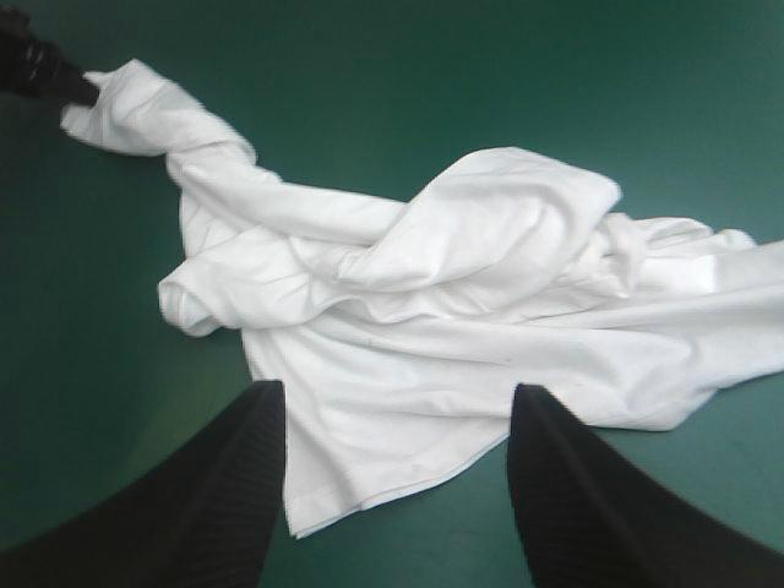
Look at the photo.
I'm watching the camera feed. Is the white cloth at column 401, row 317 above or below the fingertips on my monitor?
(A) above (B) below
A
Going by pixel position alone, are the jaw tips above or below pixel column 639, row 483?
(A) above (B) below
A
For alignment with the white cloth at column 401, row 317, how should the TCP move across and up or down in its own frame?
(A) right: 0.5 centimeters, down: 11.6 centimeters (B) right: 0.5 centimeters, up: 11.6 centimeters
A
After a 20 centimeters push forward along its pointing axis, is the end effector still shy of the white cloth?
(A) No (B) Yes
B
